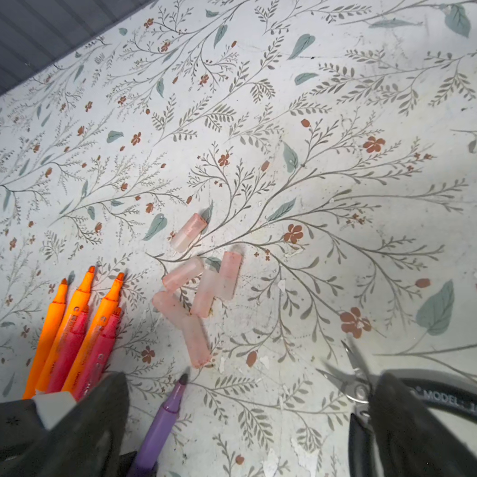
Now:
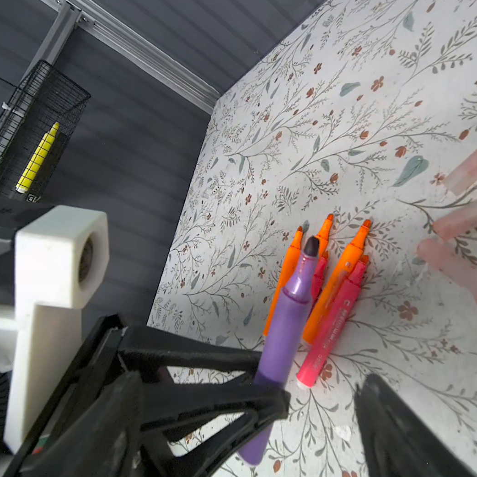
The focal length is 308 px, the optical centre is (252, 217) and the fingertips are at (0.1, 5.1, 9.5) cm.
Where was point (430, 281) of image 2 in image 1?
[163, 326]
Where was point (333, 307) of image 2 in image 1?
[89, 362]
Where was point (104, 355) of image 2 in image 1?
out of view
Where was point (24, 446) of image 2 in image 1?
out of view
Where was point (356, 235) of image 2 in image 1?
[112, 287]
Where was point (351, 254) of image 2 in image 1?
[106, 308]
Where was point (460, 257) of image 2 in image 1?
[180, 305]
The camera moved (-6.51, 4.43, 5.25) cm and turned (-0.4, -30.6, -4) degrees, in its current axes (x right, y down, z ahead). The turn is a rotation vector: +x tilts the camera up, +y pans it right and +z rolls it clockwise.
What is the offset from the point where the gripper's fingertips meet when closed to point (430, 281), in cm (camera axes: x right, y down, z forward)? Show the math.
Same point in image 1: (163, 326)
Lens distortion: small
With the camera's turn undone = (163, 326) rotated by (0.4, 30.6, 4) degrees = (324, 321)
Shift in x = 324 - 430 = -106 px
Pixels from centre = 324 - 252 = 72 px
Depth = (focal length * move right - pixels from centre * move ahead) / shift = (308 * (-6.51) - 72 * 5.25) / (-106) = (-2005.08 - 378) / (-106) = -2383.08 / (-106) = 22.5 cm
Right of the camera ~ 13.1 cm
Down from the camera ~ 4.4 cm
Offset = (right, down, depth) - fingertips = (13.1, 4.4, 22.5) - (0.1, 5.1, 9.5) = (13.0, -0.7, 13.0) cm
Between the fingers? no
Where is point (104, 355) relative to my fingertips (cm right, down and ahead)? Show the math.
Same point in image 1: out of view, so can't triangulate
Estimated depth ~ 15.2 cm
Right of the camera ~ -7.3 cm
Down from the camera ~ 6.4 cm
Offset = (right, down, depth) - fingertips = (-7.3, 6.4, 15.2) - (0.1, 5.1, 9.5) = (-7.4, 1.3, 5.7) cm
Between the fingers? no
